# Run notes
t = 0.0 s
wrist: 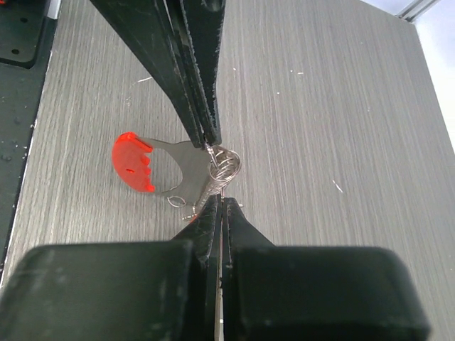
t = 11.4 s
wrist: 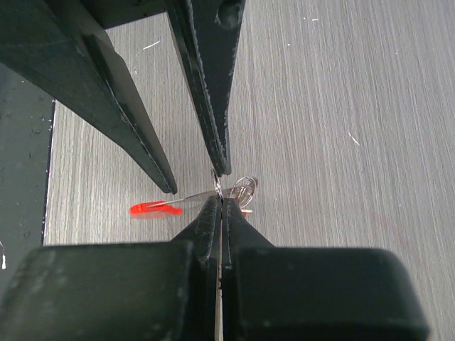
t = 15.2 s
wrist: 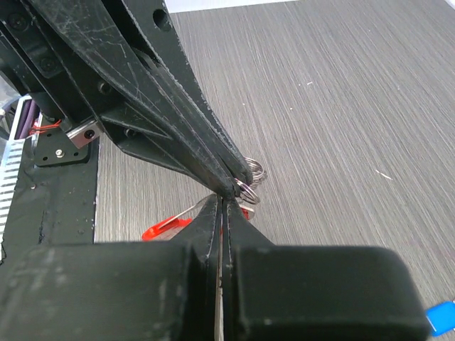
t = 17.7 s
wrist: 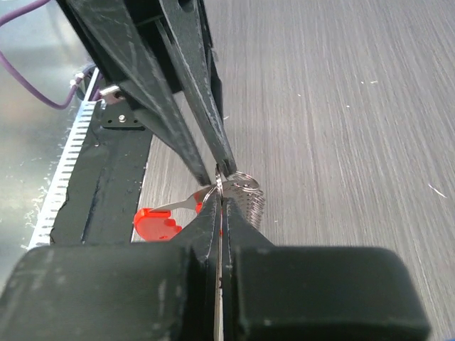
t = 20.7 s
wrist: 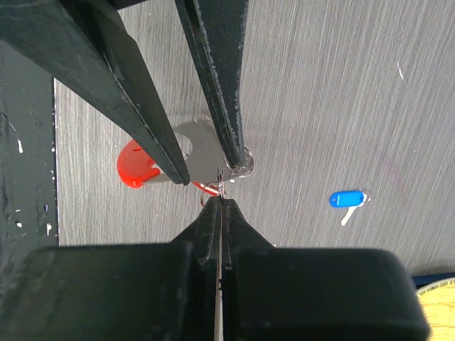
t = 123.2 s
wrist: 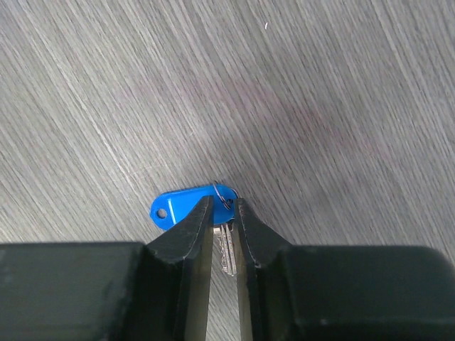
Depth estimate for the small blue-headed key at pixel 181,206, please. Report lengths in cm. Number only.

15.3

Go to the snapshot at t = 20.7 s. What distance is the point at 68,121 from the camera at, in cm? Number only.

27.4

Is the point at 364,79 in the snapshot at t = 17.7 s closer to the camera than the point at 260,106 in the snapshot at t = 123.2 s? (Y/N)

N

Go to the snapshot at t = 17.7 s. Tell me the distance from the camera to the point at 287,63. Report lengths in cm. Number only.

45.8

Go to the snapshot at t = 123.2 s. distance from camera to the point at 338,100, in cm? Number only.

14.7

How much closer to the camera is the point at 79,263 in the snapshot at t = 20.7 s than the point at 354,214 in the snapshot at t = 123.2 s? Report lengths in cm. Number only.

12.5

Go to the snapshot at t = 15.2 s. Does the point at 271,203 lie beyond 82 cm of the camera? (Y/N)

N

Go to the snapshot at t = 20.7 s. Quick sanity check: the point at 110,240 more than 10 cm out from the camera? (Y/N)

Y

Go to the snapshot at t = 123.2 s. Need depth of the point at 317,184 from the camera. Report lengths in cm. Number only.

15.5

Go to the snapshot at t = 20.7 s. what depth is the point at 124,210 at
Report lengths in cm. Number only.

31.6

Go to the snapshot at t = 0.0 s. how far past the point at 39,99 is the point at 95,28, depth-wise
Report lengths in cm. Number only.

4.8

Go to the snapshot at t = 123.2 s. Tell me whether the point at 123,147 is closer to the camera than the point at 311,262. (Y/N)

N

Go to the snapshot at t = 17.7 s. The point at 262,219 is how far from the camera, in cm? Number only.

33.6

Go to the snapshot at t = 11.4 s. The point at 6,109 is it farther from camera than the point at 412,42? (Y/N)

N

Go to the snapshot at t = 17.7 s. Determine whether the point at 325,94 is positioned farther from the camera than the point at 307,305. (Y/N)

Y

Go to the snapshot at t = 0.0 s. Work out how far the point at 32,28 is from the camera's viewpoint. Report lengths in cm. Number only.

28.5

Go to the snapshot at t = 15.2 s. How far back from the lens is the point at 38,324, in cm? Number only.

2.9

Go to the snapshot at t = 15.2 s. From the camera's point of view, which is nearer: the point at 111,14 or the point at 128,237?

point at 111,14

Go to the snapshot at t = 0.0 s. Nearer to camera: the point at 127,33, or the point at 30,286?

point at 30,286

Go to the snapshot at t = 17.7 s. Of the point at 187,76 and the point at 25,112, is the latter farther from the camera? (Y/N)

Y

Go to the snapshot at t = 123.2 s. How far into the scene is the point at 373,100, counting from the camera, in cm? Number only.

14.7

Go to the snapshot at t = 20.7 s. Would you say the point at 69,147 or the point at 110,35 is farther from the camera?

point at 69,147

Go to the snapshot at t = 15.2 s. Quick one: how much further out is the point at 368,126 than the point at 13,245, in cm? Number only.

9.7

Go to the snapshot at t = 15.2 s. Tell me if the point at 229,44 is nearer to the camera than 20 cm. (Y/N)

N

